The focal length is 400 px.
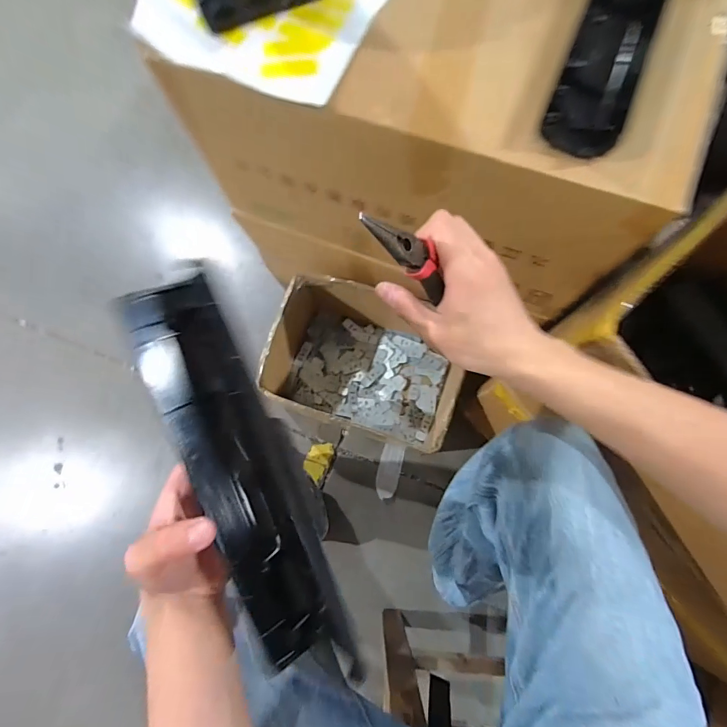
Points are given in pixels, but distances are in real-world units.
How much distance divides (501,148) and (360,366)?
0.536 meters

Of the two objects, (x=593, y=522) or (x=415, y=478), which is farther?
(x=415, y=478)

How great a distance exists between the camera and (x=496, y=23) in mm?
395

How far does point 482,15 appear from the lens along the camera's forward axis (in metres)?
0.400

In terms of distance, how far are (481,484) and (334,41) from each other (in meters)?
0.486

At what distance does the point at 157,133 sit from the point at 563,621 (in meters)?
1.432

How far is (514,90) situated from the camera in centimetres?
37.5

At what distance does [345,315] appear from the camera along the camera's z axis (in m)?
0.871

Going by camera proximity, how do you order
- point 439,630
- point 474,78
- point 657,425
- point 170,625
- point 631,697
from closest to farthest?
point 657,425 → point 170,625 → point 631,697 → point 474,78 → point 439,630

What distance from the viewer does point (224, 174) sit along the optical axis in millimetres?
568

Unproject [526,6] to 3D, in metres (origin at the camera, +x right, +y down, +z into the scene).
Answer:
(0.159, -0.349, 0.393)

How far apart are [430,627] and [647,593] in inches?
21.14

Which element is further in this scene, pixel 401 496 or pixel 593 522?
pixel 401 496

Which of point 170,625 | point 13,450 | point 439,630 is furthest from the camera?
point 13,450

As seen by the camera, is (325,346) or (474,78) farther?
(325,346)

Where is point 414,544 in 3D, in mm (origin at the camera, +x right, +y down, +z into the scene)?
(99, 357, 791)

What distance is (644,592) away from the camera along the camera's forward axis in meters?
0.339

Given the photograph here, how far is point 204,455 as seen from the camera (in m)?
0.247

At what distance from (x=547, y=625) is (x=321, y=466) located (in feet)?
1.761

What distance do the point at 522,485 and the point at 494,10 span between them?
471 millimetres

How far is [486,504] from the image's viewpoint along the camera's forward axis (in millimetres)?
445

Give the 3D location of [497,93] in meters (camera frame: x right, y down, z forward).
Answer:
(0.126, -0.254, 0.379)

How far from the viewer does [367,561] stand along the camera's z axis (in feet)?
2.551
